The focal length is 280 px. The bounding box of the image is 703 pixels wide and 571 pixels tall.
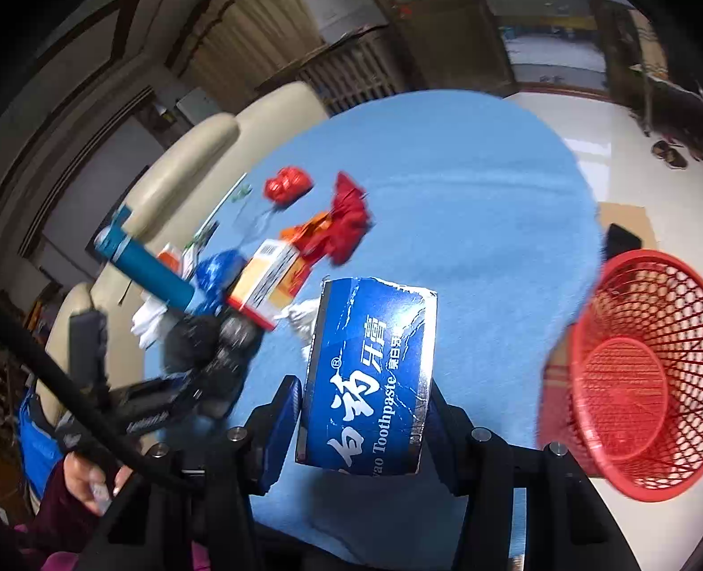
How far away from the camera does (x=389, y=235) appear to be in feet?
0.893

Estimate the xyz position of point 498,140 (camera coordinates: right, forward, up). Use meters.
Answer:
(0.190, 0.286, 0.196)

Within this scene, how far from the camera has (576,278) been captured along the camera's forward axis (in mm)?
155

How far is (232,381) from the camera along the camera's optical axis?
0.230m

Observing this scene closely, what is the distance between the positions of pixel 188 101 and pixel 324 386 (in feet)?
16.516

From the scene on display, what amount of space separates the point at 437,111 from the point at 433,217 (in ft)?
1.052

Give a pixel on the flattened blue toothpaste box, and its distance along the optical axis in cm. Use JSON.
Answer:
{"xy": [369, 377], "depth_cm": 9.3}

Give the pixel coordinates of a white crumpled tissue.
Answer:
[302, 316]

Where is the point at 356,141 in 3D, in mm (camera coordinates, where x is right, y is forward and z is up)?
(9, 486, 284)

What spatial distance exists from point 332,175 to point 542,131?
0.332 m

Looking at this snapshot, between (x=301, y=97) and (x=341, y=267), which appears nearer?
(x=341, y=267)

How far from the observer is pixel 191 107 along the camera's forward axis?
10.420 feet

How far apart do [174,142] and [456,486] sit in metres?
5.173

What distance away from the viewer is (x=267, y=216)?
0.459 meters

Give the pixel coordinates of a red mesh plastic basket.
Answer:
(640, 374)

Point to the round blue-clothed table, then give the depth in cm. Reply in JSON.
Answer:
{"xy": [463, 182], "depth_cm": 26.8}

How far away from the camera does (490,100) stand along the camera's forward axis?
0.372 meters

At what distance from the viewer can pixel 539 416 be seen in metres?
0.119

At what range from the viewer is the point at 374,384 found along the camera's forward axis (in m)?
0.092

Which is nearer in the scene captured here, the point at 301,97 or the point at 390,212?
the point at 390,212

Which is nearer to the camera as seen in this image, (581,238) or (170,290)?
(581,238)
